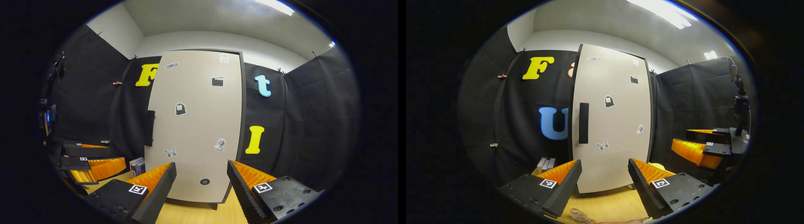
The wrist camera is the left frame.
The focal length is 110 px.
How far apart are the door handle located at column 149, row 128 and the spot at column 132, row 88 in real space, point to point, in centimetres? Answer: 87.0 cm
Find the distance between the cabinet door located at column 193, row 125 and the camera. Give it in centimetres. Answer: 36.0 cm
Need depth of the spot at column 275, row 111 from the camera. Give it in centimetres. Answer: 93.4 cm
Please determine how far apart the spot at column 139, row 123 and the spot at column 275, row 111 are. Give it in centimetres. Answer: 134.7 cm
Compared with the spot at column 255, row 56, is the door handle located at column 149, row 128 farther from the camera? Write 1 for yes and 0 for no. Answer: 0
